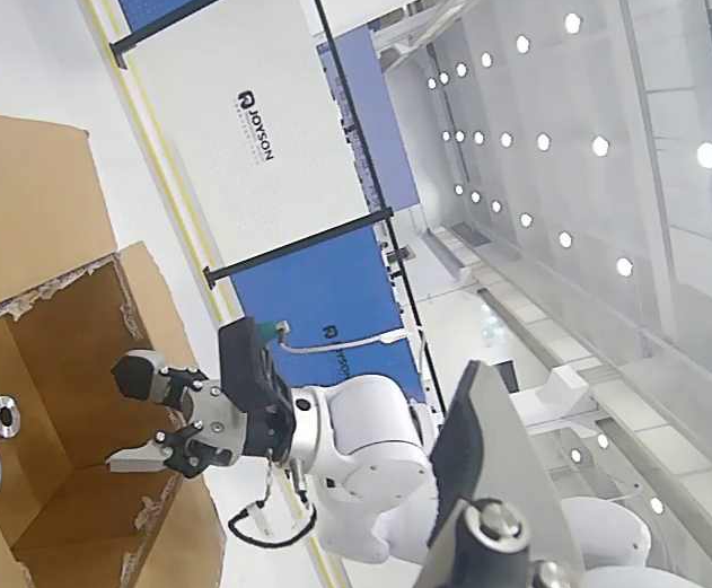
true distance pixel <104, 12> to pixel <300, 200>: 143 centimeters
closer: pixel <300, 200> or pixel <14, 454>: pixel <14, 454>
distance from pixel <14, 454> to pixel <146, 216>: 230 centimeters
distance camera to pixel <116, 481>: 51 centimeters
